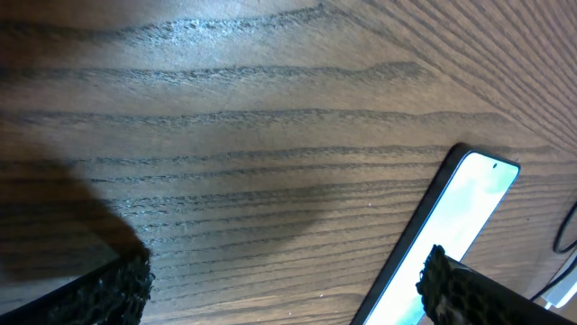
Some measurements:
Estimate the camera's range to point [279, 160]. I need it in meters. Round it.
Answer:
Around 0.10 meters.
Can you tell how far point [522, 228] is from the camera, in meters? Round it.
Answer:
Around 0.28 meters.
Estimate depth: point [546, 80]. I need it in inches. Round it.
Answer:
Roughly 7 inches.
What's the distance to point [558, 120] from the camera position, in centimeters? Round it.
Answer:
Close to 21 centimeters.
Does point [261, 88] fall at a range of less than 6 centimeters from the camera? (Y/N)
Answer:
N
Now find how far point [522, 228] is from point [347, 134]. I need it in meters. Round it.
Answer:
I get 0.27 meters.
